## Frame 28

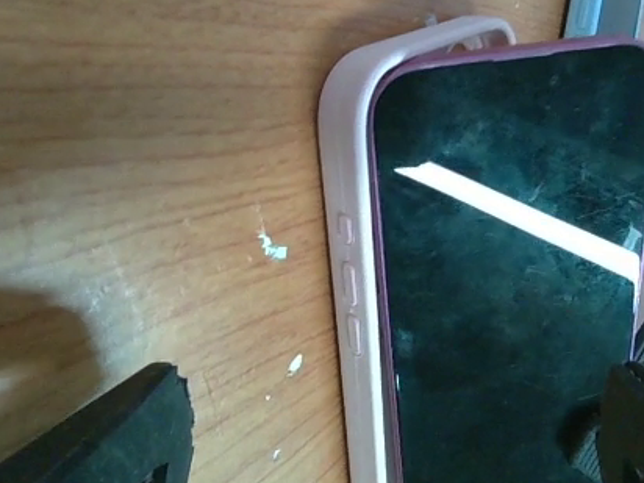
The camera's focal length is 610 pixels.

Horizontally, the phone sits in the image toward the right.
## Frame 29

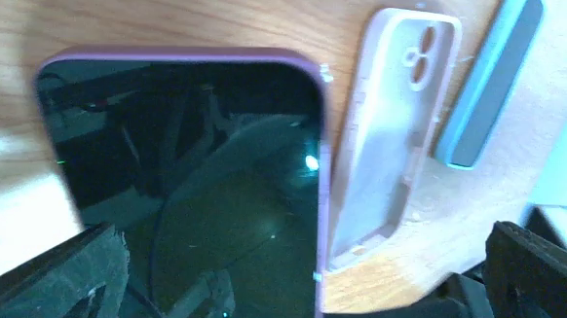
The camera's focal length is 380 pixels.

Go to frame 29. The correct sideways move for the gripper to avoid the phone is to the right.
